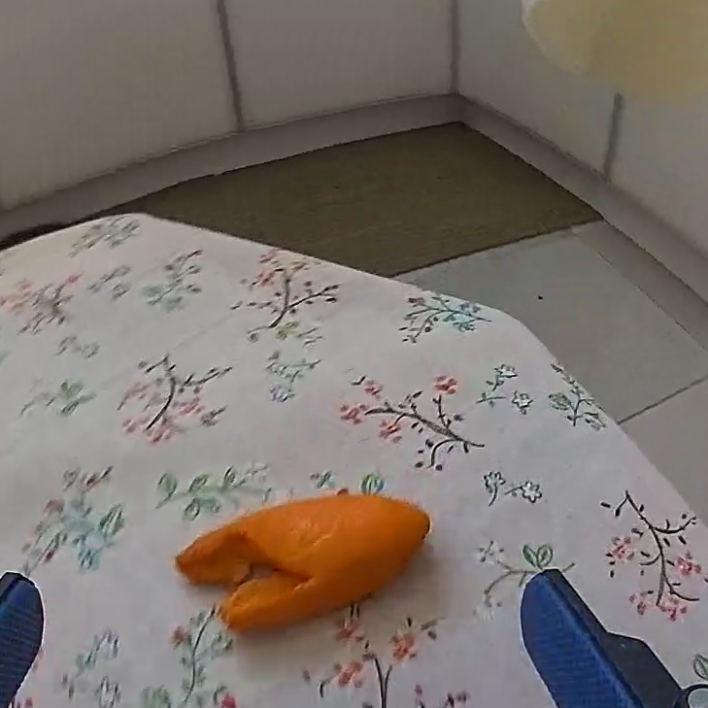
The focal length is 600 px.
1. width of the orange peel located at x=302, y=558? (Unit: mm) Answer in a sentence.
Edge to edge, the orange peel located at x=302, y=558 spans 39 millimetres.
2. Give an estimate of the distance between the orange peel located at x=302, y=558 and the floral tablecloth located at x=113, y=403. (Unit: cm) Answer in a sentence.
The 3D distance between the orange peel located at x=302, y=558 and the floral tablecloth located at x=113, y=403 comes to 12.2 centimetres.
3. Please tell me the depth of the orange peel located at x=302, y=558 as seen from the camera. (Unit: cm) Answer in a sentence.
The orange peel located at x=302, y=558 is at a depth of 18.3 centimetres.
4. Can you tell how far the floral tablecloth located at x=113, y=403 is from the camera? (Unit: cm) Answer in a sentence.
The distance from the camera to the floral tablecloth located at x=113, y=403 is 25.9 centimetres.
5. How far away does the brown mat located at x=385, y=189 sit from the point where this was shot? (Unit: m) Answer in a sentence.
In camera coordinates, the brown mat located at x=385, y=189 has a depth of 0.852 metres.
